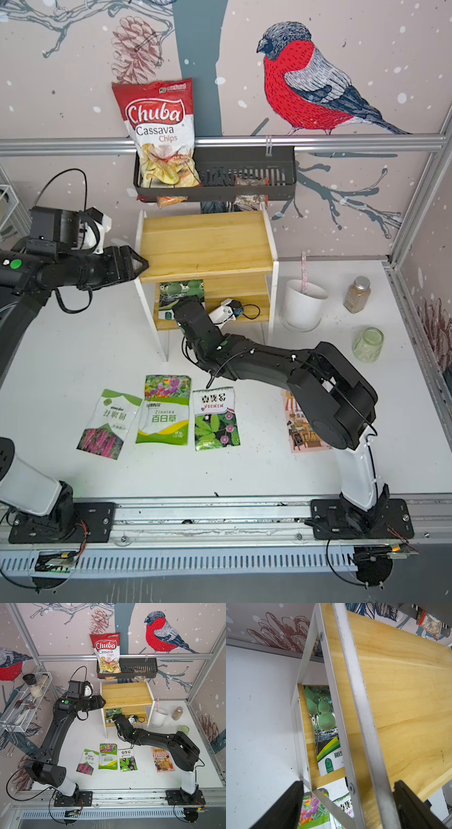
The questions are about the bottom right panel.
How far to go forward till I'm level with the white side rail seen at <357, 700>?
0.7 inches.
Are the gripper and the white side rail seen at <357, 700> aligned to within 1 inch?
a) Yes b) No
b) No
